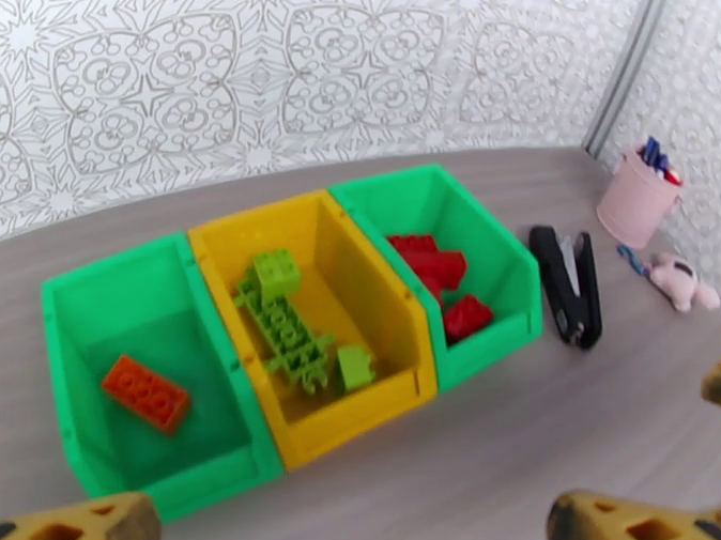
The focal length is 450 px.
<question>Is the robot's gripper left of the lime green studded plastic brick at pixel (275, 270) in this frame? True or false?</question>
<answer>False</answer>
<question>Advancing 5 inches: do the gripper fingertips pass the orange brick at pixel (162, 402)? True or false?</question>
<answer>False</answer>
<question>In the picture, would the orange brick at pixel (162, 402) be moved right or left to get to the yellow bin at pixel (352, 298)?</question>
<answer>right</answer>
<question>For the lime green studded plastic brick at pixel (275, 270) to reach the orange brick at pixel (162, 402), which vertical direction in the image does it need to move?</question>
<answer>down</answer>
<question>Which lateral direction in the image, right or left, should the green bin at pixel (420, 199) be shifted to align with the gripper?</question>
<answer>left</answer>
